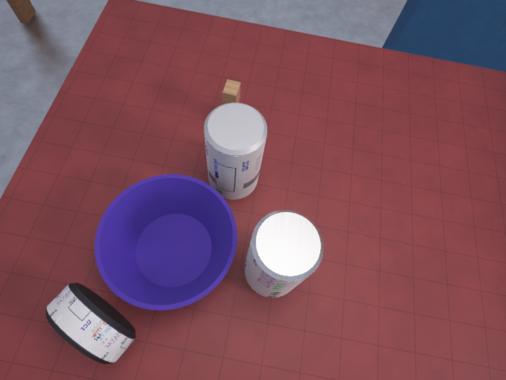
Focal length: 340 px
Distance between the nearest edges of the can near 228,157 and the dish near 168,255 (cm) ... 1.4
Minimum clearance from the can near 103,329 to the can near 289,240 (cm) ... 12.7
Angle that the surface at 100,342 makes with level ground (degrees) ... 41
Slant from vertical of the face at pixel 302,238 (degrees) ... 90
